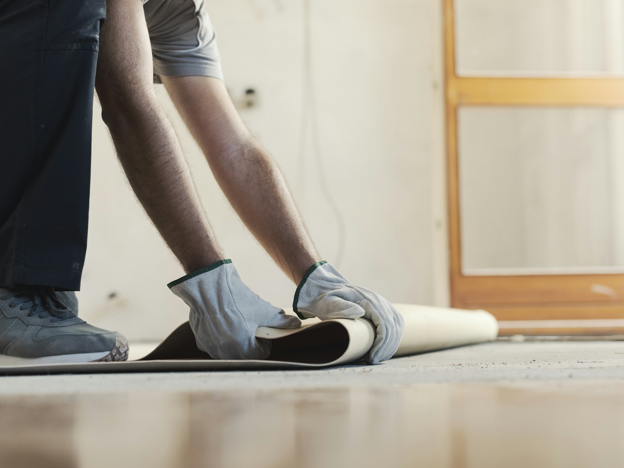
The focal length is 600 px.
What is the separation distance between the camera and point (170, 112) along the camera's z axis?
2789 millimetres

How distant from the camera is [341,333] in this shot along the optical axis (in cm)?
89

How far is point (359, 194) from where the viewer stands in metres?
2.99

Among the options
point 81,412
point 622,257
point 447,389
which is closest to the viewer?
point 81,412

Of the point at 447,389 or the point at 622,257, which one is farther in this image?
the point at 622,257

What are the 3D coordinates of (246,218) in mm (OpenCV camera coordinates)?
(-121, -29, 1109)

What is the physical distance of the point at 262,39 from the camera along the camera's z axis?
2.99m

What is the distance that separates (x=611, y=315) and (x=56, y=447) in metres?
2.95

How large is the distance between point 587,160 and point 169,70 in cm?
243

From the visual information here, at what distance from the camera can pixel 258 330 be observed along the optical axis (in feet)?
2.83

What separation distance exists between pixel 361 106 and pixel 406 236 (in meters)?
0.70

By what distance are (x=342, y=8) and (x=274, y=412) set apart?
2.93 metres

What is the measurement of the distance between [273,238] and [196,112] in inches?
13.7

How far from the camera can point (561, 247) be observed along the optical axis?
2.96 m

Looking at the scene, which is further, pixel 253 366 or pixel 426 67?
pixel 426 67

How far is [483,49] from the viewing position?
9.72 ft

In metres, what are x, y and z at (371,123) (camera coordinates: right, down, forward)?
(0.30, -0.56, 3.01)

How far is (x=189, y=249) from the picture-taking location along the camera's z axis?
0.89m

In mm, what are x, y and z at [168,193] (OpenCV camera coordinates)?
(-215, -61, 896)

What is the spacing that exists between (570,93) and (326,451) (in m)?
3.03

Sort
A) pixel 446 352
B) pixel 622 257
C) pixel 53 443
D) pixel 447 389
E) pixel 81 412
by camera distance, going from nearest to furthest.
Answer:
pixel 53 443 < pixel 81 412 < pixel 447 389 < pixel 446 352 < pixel 622 257

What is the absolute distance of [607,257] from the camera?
295 centimetres
